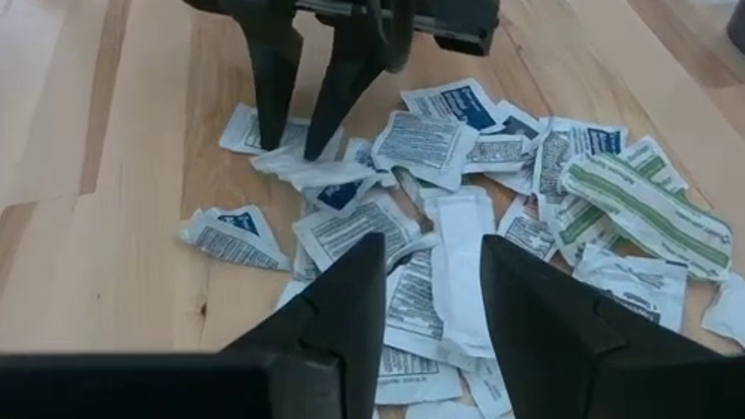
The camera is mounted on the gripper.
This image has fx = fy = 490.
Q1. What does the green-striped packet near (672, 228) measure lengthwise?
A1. Around 0.084 meters, longest side.

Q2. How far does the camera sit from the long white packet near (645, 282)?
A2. Somewhere near 0.211 meters.

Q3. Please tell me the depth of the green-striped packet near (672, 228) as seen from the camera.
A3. 0.226 meters from the camera.

